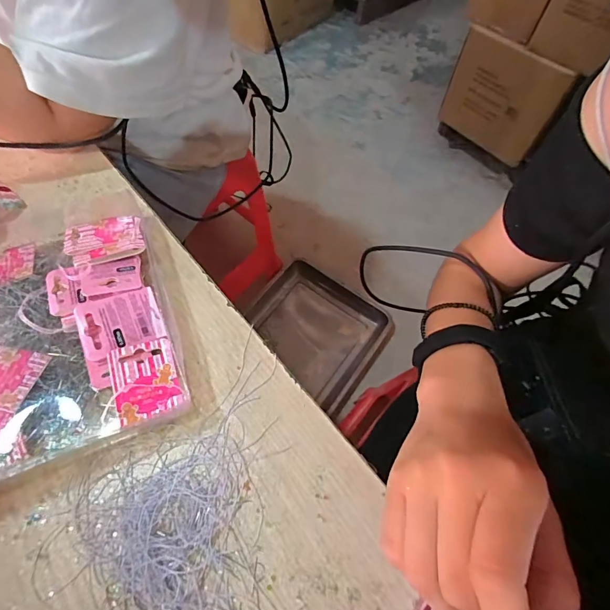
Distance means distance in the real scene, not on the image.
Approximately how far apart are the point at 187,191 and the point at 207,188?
0.034 meters

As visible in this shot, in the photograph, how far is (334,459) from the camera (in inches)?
11.00

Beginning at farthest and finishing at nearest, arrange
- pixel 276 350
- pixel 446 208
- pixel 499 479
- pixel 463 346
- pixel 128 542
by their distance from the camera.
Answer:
pixel 446 208 > pixel 276 350 > pixel 463 346 > pixel 128 542 > pixel 499 479

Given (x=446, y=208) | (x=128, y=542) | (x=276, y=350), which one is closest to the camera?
(x=128, y=542)

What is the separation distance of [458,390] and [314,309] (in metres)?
0.821

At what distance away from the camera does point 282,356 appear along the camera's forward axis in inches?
40.47

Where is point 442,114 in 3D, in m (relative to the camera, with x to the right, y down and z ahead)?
(0.445, -0.631, 1.267)

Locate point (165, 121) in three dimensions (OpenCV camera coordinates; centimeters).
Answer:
(-19.4, -25.4, 50.0)

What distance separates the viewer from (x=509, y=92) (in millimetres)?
1055

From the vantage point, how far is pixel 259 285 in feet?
3.565

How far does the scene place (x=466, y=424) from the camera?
0.225 metres

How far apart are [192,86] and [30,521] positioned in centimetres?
48.5

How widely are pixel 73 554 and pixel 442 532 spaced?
0.725ft

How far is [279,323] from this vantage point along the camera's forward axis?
1050 mm

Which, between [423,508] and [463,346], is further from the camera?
[463,346]

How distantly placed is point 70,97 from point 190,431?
309 mm

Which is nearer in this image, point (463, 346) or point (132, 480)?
point (132, 480)

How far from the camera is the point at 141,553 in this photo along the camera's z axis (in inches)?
9.40

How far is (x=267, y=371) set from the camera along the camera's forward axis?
303mm

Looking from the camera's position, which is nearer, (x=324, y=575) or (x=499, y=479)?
(x=499, y=479)

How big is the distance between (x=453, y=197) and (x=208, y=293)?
1.170 meters

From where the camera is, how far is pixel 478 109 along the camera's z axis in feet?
3.757

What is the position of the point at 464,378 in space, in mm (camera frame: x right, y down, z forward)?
(103, 47, 267)
